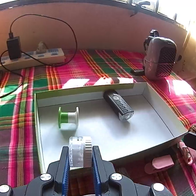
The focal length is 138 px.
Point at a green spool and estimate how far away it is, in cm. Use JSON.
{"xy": [68, 117], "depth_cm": 20.7}
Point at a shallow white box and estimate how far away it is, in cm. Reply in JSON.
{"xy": [146, 133], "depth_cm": 22.5}
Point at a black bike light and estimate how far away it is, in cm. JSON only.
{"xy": [118, 104], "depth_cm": 23.8}
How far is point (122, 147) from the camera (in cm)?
20.5
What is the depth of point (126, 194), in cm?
6.1
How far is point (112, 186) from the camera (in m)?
0.07
